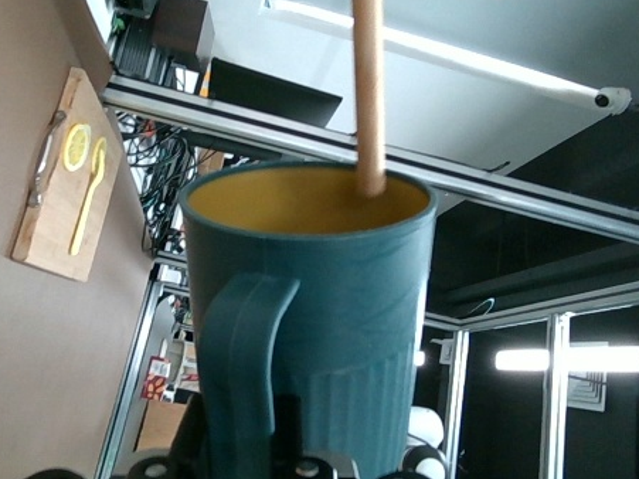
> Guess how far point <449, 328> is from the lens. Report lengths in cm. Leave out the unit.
207.5
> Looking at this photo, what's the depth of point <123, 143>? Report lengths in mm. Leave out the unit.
1022
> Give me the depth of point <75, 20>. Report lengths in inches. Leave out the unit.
23.8
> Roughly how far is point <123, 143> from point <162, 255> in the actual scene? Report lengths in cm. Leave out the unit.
90.6
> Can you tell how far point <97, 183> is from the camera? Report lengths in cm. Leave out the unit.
78.5
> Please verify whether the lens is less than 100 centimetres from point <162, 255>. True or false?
false
